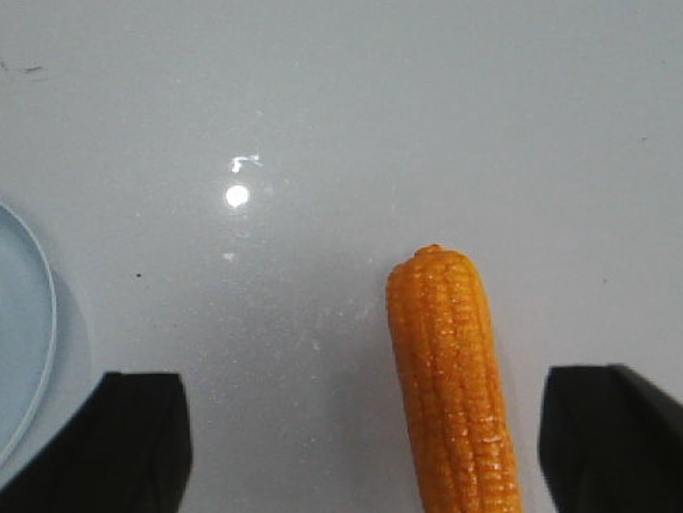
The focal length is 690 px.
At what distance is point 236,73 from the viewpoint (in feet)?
1.321

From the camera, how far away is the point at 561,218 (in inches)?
13.64

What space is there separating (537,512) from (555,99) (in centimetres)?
21.2

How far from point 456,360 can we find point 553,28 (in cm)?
22.4

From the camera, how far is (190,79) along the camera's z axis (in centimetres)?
40.4

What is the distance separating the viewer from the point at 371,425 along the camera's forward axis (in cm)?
31.5

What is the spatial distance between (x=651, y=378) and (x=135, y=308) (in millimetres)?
245

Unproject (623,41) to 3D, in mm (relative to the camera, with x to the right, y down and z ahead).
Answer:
(159, -121, 387)

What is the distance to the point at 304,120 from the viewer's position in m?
0.385

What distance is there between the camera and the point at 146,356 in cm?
33.7

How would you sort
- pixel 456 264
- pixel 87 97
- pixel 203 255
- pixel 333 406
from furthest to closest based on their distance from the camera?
pixel 87 97 → pixel 203 255 → pixel 333 406 → pixel 456 264

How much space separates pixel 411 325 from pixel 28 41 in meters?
0.307

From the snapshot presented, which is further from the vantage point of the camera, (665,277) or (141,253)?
(141,253)

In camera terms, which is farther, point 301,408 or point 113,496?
point 301,408

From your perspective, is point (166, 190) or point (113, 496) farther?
point (166, 190)

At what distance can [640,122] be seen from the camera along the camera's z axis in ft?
1.197

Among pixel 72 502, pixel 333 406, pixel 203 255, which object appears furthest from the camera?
pixel 203 255

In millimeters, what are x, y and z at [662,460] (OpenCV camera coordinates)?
(40, 25, 87)

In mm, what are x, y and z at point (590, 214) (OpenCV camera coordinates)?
(125, -21, 346)

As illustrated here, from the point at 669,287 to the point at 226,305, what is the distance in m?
0.212

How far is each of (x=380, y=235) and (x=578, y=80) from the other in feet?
0.469

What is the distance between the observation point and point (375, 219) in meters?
0.356

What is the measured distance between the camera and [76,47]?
42.2cm
